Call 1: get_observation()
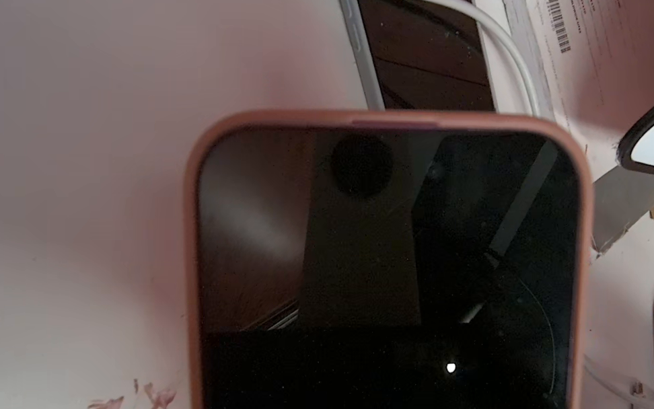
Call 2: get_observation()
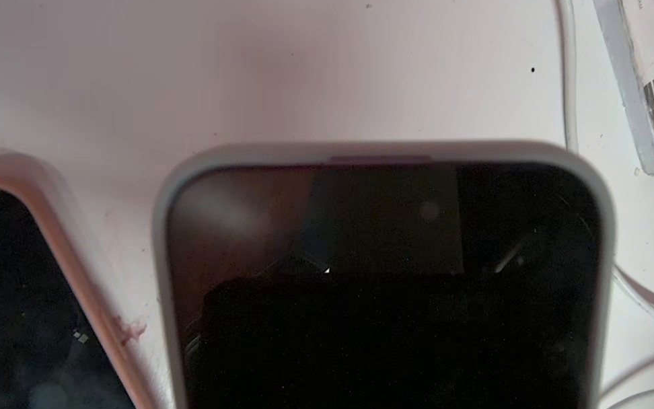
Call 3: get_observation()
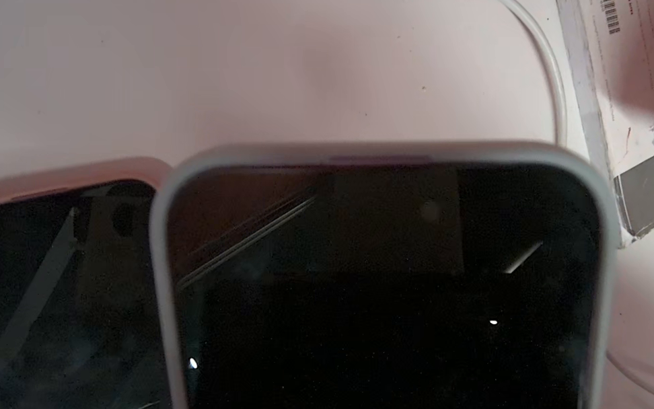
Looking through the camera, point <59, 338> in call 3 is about 16.1 centimetres away.
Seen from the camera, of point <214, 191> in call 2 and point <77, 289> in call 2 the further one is point <77, 289> in call 2.
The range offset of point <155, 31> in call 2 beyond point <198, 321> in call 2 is 9.0 centimetres.
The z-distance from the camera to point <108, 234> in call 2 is 16.4 centimetres.
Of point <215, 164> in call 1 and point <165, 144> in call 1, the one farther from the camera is point <165, 144> in call 1.
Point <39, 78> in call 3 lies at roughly 17.3 centimetres from the camera.
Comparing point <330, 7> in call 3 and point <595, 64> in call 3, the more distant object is point <595, 64> in call 3.
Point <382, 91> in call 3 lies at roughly 21.8 centimetres from the camera.
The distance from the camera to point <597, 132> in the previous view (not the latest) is 20.9 centimetres.
